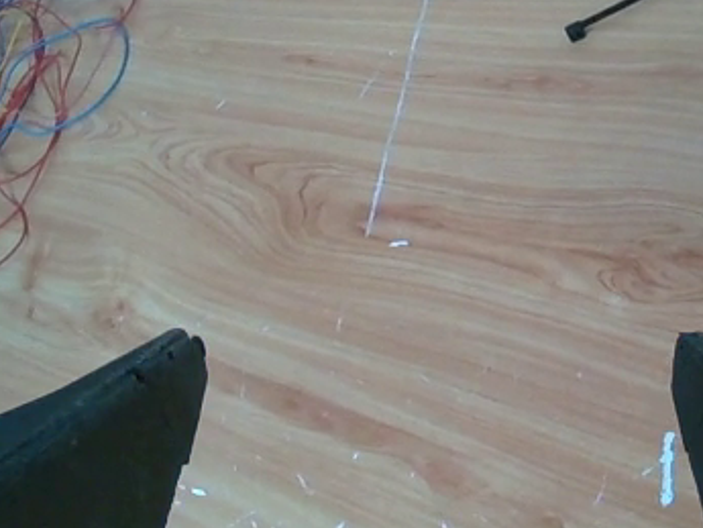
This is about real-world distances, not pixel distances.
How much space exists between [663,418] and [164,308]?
0.891 feet

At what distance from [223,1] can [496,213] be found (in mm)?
258

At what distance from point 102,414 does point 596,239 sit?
249 mm

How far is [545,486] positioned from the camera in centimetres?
29.9

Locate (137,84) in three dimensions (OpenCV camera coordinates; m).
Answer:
(-0.137, -0.116, 0.528)

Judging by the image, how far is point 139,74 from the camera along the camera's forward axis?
0.53m

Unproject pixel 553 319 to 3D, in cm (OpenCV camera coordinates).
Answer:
(8.3, 2.3, 31.9)

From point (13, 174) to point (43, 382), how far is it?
0.17m

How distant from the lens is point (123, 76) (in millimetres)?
539

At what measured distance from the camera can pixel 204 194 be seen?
457 mm

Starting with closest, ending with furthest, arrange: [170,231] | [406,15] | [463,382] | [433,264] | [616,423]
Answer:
[616,423] < [463,382] < [433,264] < [406,15] < [170,231]

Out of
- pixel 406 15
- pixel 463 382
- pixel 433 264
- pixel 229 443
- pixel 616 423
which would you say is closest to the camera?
pixel 616 423

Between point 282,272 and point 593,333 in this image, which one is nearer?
point 593,333

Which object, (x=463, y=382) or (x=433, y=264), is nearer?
(x=463, y=382)

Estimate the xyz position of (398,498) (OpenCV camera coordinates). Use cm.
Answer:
(2.0, 9.7, 33.2)

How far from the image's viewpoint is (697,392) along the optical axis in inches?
5.22

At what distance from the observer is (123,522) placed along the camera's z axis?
12.0 centimetres

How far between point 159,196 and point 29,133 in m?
0.16

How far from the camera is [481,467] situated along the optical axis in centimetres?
31.6

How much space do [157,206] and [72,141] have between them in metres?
0.11

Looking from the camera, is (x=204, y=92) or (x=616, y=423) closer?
(x=616, y=423)

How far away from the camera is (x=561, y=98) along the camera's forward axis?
13.78 inches

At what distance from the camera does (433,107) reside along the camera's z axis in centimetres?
38.9
